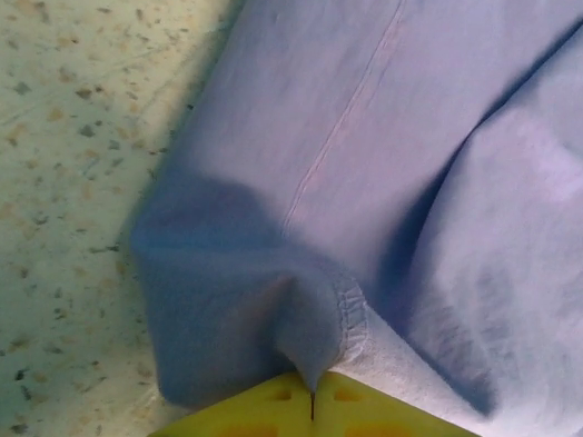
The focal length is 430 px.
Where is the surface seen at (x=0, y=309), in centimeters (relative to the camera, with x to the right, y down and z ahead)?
(-5.9, 1.9, 8.9)

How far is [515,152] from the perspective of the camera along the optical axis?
17.1cm

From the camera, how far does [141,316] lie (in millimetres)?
104

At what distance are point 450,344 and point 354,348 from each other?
56 mm

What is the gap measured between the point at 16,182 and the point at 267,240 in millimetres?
59

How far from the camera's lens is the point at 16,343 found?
0.295 feet

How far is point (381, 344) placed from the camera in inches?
4.43

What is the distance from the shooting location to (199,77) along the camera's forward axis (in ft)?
0.368

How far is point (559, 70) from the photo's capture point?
18.7cm

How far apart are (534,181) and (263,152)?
123 millimetres

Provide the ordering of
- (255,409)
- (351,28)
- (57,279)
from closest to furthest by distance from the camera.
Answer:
(255,409) → (57,279) → (351,28)

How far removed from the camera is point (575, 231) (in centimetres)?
19.0

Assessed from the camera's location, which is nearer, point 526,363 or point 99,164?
point 99,164

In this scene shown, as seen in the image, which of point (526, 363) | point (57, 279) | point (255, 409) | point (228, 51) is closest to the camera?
point (255, 409)

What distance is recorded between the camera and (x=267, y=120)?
0.399 ft

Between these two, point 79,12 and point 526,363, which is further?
point 526,363

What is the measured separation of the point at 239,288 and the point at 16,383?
5.0cm

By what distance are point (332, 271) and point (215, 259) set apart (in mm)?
33

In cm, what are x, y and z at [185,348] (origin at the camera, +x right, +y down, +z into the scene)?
(-2.5, 3.1, 10.1)

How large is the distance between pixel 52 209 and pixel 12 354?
0.031 metres

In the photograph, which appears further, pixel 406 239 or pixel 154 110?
pixel 406 239

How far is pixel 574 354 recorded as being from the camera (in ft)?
0.589

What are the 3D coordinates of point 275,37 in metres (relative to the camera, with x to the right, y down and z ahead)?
(-0.004, -0.050, 0.122)
